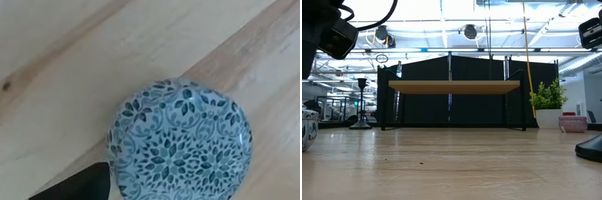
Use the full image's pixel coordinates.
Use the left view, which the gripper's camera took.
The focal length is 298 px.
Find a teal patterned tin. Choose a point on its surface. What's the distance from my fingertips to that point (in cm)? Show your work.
Where the fingertips would meet: pixel (206, 170), depth ~ 11.0 cm
Teal patterned tin: pixel (180, 149), depth ~ 11.8 cm
Ahead = object depth - fingertip depth = 11.8 - 11.0 = 0.8 cm
Right of the fingertips ~ -0.9 cm
Down from the fingertips ~ -0.7 cm
Total distance = sqrt(ahead**2 + right**2 + down**2) = sqrt(0.8**2 + (-0.9)**2 + (-0.7)**2) = 1.4 cm
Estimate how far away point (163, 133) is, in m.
0.114
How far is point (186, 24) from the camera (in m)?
0.142
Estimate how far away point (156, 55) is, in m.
0.140
